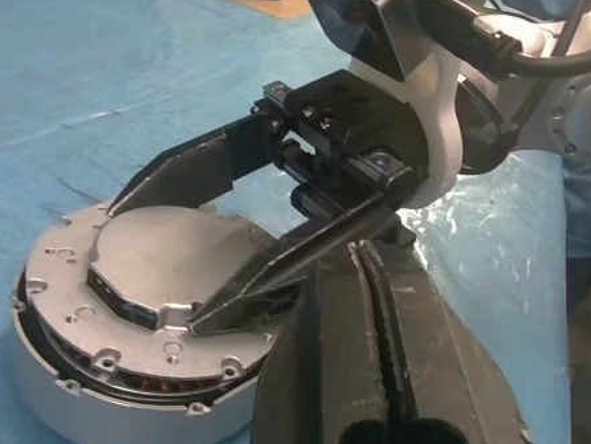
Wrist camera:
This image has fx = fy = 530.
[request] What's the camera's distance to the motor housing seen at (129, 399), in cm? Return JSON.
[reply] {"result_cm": 14.2}
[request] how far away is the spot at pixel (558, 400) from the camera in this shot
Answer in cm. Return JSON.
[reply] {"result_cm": 23.5}
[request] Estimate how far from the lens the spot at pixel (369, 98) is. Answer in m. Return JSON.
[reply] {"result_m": 0.187}
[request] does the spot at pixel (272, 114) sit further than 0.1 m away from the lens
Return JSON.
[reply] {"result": true}
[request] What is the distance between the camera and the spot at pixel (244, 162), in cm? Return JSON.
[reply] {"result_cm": 20.9}
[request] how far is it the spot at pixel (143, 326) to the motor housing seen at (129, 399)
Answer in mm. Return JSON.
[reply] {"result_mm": 20}
